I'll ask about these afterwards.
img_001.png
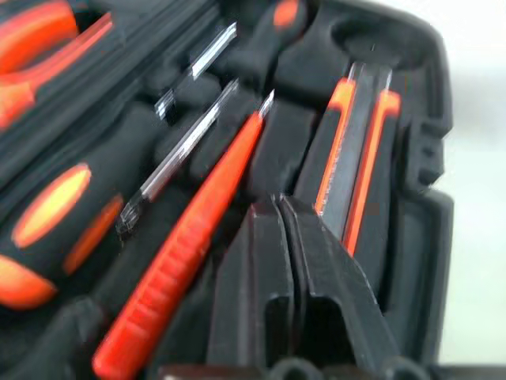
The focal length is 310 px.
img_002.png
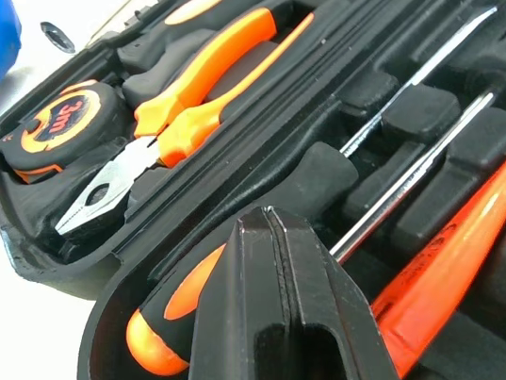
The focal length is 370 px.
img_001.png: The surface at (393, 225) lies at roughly 12 centimeters from the camera.
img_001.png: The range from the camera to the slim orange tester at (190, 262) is 9 centimeters.
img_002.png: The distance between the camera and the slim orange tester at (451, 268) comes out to 7 centimeters.
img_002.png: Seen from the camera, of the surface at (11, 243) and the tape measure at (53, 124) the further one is the tape measure at (53, 124).
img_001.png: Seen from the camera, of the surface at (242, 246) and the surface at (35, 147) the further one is the surface at (35, 147).
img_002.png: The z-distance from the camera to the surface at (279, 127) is 11 centimeters.
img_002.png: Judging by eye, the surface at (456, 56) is 12 centimeters from the camera.
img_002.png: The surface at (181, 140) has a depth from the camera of 12 centimeters.
